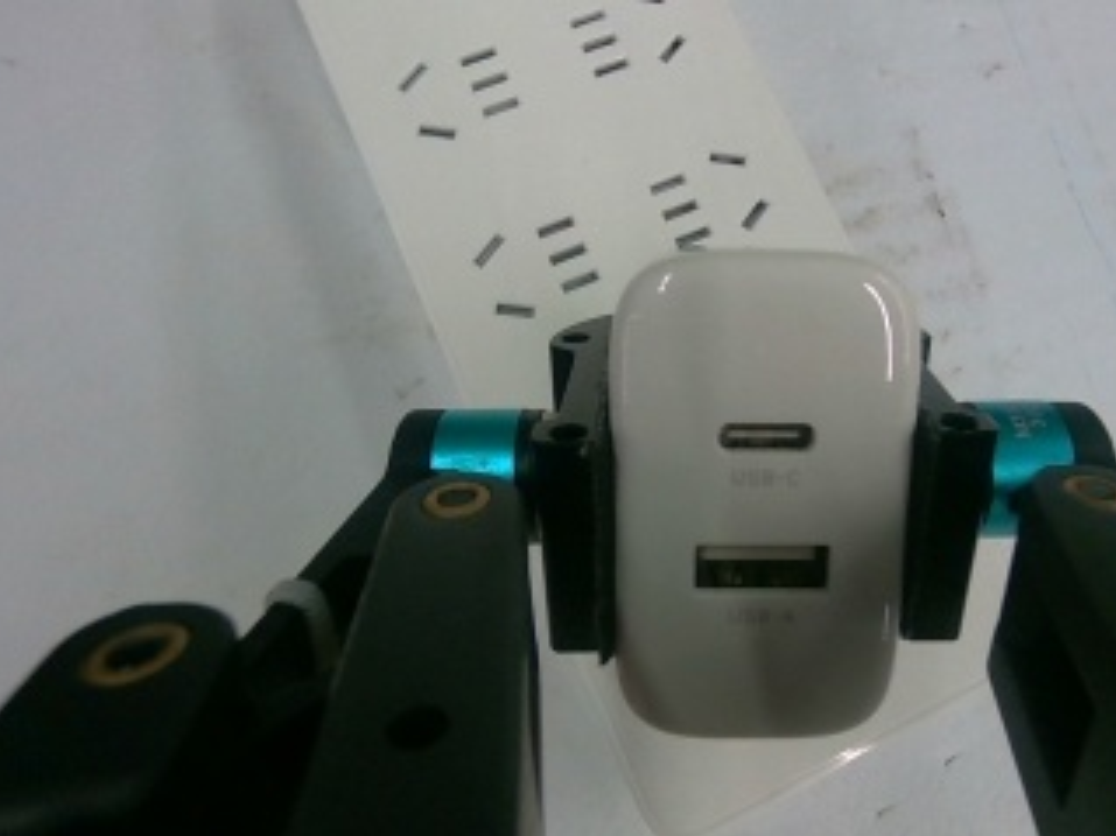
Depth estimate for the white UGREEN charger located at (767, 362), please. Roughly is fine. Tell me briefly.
Estimated at 87 mm.
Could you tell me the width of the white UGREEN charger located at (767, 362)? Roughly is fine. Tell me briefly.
Best guess: 34 mm.
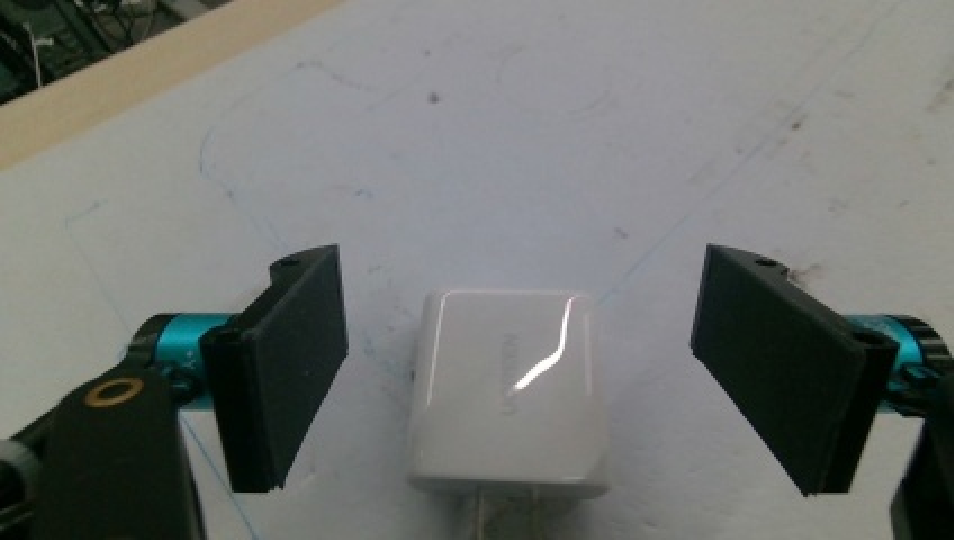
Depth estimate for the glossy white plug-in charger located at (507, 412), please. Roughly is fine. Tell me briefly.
Estimated at 114 mm.
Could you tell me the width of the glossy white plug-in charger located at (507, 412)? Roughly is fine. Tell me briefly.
Best guess: 44 mm.
